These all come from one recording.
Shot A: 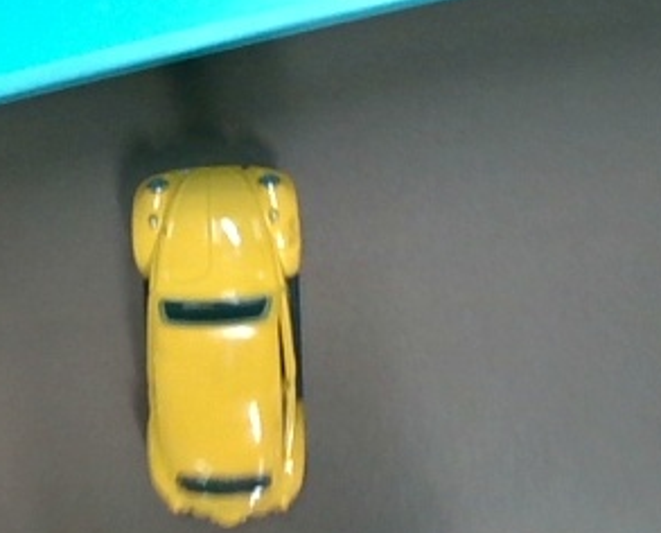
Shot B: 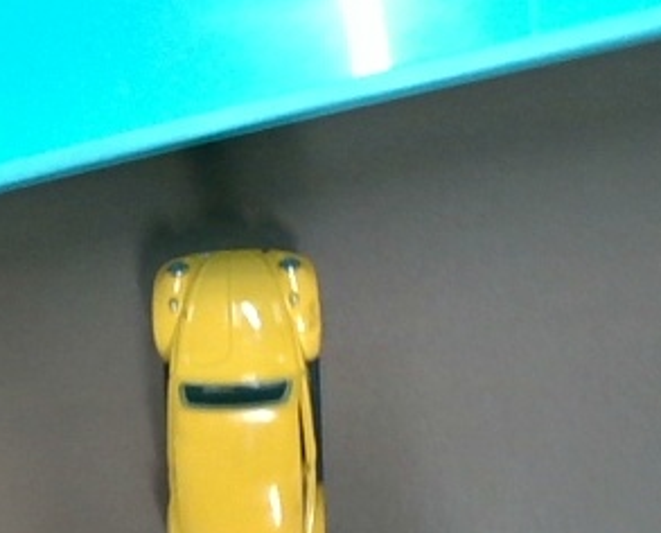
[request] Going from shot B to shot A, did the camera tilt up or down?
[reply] down
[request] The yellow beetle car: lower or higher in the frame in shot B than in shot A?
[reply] lower
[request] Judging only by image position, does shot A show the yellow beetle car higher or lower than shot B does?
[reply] higher
